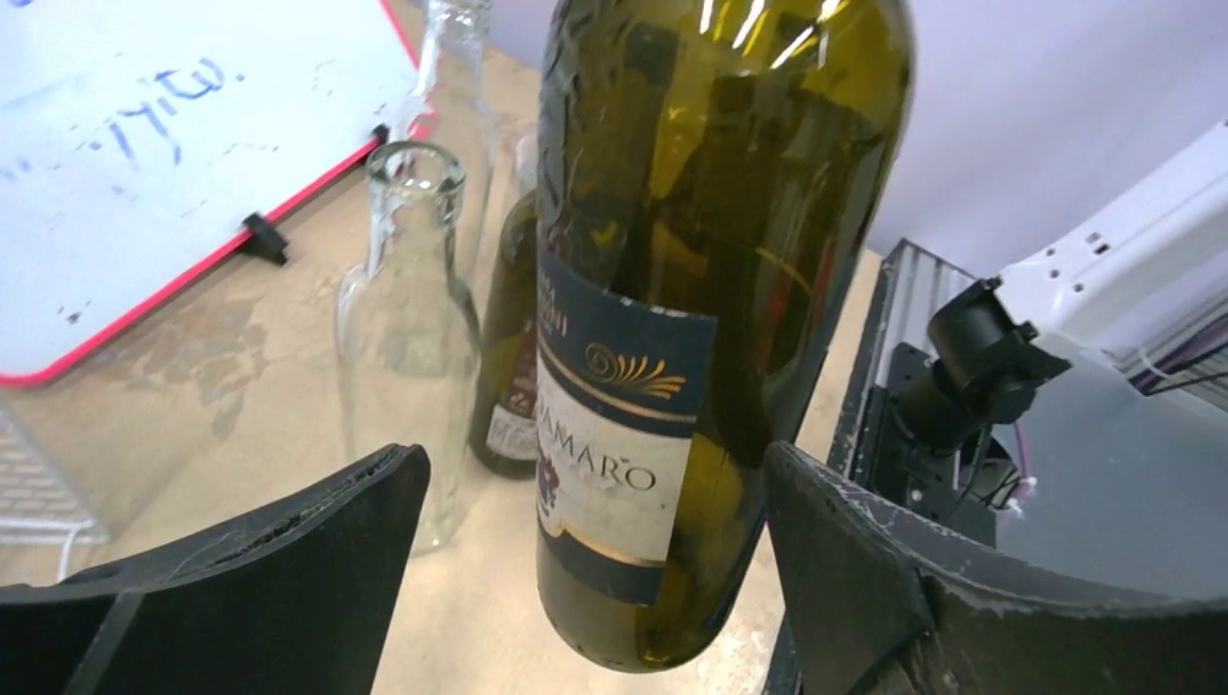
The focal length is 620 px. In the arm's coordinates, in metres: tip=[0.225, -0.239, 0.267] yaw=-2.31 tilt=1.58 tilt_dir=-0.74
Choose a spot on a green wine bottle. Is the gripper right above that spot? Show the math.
Green wine bottle: at (500, 430)
Going straight down, the gripper lands at: (590, 458)
Gap right in the picture ≈ -0.016 m
Gap up in the picture ≈ 0.136 m
Picture right, in the arm's axes = (cos(yaw), sin(yaw)) = (cos(-2.31), sin(-2.31)) = (-0.674, -0.739)
Picture up, in the arm's axes = (-sin(yaw), cos(yaw)) = (0.739, -0.674)
Move = gap right × picture right + gap up × picture up = -0.016 × (-0.674, -0.739) + 0.136 × (0.739, -0.674) = (0.111, -0.080) m
Goal = tip + move = (0.225, -0.239) + (0.111, -0.080) = (0.336, -0.319) m
Distance to move = √(0.111² + (-0.080)²) = 0.137 m
Lined up (within 0.02 m)? 0.137 ≥ 0.02, so no
